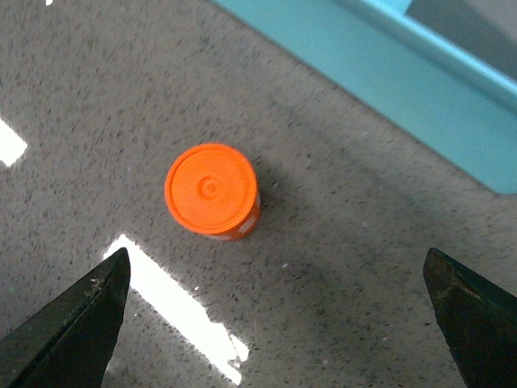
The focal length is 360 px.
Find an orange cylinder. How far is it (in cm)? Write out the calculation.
Location: (212, 191)
Edge pixels: (212, 143), (212, 238)
Size in the image = 238 − 143 = 95 px
True size ≈ 4.7 cm
Depth = focal length × true size / size in the image = 360 × 4.7 / 95 = 17.8 cm
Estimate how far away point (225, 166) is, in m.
0.177
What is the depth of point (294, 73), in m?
0.275
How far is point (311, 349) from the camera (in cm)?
22.7
